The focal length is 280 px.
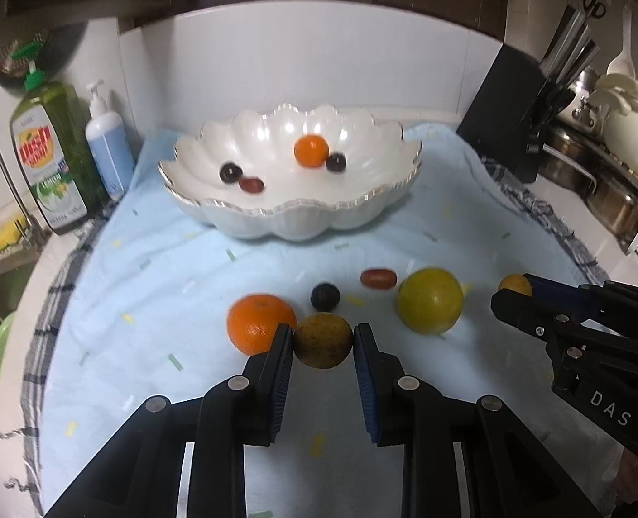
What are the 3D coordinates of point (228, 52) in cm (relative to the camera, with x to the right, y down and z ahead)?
(-13.1, -29.9, 30.5)

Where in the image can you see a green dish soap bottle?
(53, 156)

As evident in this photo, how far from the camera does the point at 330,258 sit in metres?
0.246

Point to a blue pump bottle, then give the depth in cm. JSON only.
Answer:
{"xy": [108, 152], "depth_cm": 28.3}

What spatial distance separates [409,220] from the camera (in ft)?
0.938

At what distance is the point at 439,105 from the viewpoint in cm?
45.1

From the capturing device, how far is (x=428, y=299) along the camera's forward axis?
0.171 metres

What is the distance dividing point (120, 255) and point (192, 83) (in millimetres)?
269

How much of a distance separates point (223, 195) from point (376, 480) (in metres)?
0.310

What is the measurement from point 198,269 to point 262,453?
0.166 m

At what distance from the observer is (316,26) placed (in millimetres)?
308

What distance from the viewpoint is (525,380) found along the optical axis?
0.509 feet

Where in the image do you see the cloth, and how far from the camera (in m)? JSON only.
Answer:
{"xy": [145, 297], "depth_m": 0.211}

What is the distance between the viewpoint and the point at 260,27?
29.1 centimetres

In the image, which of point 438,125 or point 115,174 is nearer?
point 115,174

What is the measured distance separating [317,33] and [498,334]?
447 millimetres

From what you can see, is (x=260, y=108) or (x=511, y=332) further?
(x=260, y=108)

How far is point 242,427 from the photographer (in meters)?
0.065

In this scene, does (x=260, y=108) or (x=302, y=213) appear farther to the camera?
(x=260, y=108)

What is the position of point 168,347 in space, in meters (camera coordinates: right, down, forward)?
(-0.113, 0.066, 0.180)
